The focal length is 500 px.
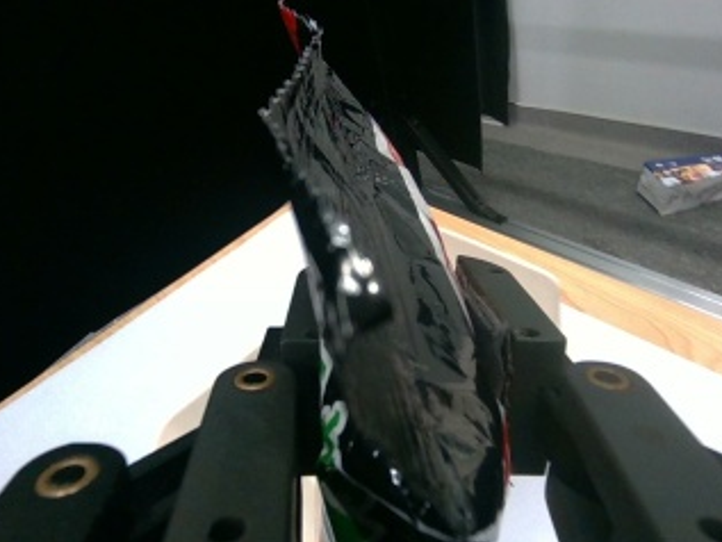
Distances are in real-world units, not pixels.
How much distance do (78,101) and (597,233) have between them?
1.25m

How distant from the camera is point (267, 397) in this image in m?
0.07

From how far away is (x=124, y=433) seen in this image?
40.2cm

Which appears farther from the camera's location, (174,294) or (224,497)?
(174,294)

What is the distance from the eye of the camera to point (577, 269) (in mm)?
444

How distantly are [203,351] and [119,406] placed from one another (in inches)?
3.25

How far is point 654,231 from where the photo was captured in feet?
4.29

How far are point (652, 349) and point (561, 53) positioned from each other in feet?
5.00

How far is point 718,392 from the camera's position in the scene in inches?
12.48

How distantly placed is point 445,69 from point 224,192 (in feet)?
2.50

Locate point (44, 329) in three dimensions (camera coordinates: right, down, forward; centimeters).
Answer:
(-50.7, 9.3, 78.4)

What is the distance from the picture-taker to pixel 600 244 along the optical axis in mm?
1320

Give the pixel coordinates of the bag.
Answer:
(388,329)

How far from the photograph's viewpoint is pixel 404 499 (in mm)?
61

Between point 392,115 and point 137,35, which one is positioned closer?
point 137,35

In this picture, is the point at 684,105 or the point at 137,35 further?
the point at 684,105

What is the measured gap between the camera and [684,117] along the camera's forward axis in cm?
145.2

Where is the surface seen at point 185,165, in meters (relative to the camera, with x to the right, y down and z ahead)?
(-0.308, -0.186, 0.866)
